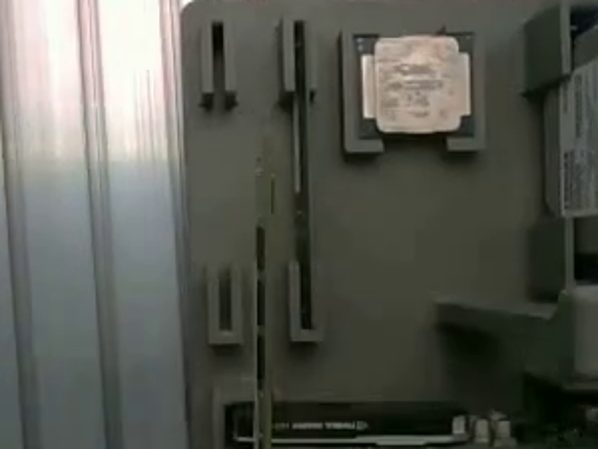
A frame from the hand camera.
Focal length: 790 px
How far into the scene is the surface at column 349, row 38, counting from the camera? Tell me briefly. Roughly 14.4 inches.
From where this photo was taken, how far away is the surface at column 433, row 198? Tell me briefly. Close to 14.8 inches.
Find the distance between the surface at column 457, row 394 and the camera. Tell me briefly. The depth is 14.6 inches.
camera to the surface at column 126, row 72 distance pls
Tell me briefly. Depth: 14.5 inches.
